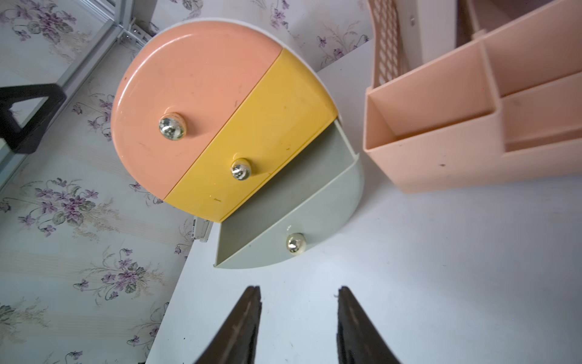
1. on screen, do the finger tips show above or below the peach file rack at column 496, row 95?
Below.
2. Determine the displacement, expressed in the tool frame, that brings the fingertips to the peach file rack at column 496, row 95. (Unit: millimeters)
Right: 123 millimeters, up: 76 millimeters, forward: 72 millimeters.
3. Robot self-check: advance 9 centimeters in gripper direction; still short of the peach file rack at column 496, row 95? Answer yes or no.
No.
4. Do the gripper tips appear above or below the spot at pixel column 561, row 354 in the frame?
Above.
